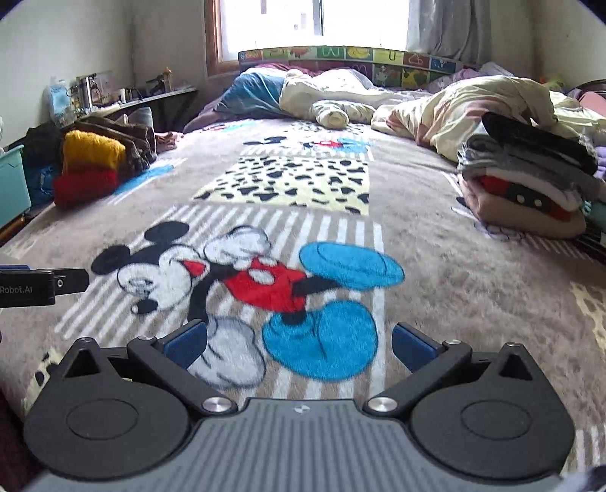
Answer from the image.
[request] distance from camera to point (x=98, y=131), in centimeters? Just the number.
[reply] 47.4
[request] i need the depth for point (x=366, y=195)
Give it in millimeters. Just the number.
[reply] 336
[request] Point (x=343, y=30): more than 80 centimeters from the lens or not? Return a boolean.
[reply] true
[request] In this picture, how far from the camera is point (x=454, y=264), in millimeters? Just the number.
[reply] 227
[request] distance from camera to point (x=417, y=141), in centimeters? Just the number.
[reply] 55.2
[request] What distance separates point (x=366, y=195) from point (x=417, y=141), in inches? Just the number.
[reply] 13.2
